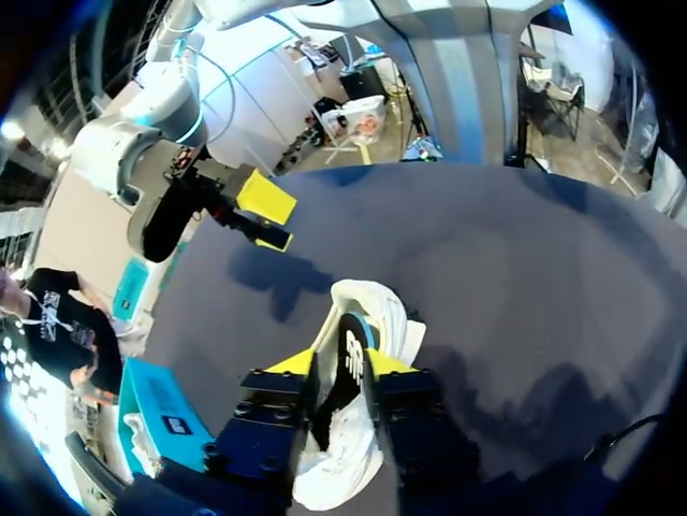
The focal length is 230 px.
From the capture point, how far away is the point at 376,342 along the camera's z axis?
178 mm

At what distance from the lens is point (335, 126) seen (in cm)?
212.3

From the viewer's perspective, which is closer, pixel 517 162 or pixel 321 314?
pixel 321 314

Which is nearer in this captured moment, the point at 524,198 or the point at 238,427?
the point at 238,427

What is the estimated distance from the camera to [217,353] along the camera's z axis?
39.1 centimetres

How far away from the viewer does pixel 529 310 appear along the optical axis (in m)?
0.196

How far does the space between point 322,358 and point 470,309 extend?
178 mm

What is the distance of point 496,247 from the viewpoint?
250mm

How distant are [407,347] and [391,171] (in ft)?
1.053

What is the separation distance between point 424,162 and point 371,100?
2.033 m

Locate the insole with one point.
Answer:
[346,359]

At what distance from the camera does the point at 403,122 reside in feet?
5.992

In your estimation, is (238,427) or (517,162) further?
(517,162)

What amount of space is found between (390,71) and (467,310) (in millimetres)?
3013

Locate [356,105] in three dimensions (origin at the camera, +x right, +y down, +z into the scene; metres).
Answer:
(0.150, -1.573, 1.876)

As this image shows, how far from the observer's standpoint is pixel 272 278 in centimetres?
41.2

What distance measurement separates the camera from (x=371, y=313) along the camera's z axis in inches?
7.23

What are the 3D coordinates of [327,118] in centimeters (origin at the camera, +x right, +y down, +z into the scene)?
(-14.8, -153.7, 206.6)
